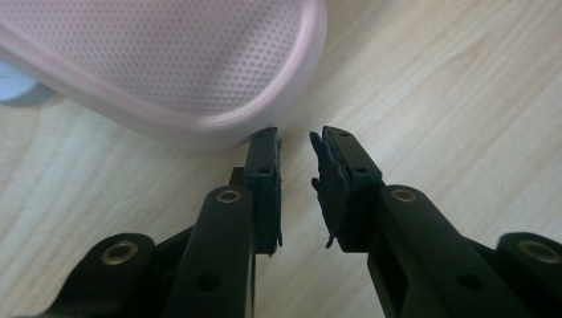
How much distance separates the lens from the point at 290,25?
0.111 metres

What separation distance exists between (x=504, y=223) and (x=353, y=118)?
0.293ft

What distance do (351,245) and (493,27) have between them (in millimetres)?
133

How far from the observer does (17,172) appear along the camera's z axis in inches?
4.92

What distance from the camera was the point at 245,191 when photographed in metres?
0.077

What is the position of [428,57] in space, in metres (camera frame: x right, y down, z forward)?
(0.071, -0.048, 0.136)

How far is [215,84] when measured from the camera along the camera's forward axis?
0.112 meters

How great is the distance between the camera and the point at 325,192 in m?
0.099

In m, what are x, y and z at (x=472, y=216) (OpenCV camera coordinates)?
(0.092, 0.028, 0.136)

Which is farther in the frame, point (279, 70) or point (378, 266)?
point (279, 70)

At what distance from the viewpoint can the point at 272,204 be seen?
0.080 m

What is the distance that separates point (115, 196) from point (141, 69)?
5.8 centimetres

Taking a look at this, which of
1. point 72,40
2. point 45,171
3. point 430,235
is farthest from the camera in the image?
point 45,171

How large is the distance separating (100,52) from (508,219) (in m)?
0.193

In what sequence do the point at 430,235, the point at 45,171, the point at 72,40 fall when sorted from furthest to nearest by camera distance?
the point at 45,171, the point at 72,40, the point at 430,235

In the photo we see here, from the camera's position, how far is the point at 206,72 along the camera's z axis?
0.363 feet

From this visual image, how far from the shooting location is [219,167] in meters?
0.129

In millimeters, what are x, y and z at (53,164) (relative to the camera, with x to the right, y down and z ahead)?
(-100, 3, 126)

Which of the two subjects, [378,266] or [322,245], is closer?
[378,266]

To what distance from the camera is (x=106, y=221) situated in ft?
0.415

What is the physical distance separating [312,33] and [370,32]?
0.141 ft

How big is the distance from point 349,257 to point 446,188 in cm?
5.7

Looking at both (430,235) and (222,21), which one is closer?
(430,235)
